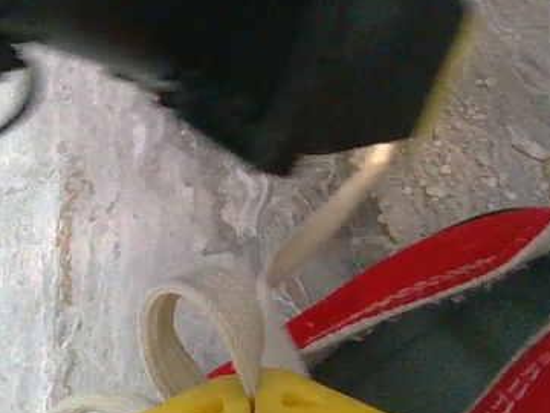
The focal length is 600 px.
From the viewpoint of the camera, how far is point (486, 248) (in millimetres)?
119

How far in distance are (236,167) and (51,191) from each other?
101 millimetres

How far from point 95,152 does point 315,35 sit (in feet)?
0.63

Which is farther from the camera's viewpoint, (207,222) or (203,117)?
(207,222)

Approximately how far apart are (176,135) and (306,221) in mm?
76

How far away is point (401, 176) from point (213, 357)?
8.8cm

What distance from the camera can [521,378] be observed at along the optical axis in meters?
0.11

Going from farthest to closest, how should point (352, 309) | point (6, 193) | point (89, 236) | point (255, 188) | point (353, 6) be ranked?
1. point (6, 193)
2. point (89, 236)
3. point (255, 188)
4. point (352, 309)
5. point (353, 6)

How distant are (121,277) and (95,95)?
0.10 m

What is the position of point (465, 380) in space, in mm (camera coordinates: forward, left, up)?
(114, -35, -32)

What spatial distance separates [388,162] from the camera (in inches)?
7.89

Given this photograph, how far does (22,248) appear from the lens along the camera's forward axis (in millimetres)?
272

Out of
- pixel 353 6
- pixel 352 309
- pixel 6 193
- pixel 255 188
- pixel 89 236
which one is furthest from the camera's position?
pixel 6 193

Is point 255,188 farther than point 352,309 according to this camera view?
Yes

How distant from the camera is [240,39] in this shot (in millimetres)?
110

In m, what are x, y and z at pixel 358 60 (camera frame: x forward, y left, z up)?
(0.108, -0.015, 0.027)

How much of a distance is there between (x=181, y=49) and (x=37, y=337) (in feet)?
0.59

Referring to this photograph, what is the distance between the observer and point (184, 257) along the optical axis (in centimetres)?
22.7

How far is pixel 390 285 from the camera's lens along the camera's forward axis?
0.431 ft

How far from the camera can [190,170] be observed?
24.0 cm

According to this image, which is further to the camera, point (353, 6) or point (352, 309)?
point (352, 309)

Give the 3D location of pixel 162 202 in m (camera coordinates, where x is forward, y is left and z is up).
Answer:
(0.241, 0.046, 0.002)

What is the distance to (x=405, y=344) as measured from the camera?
0.397 feet
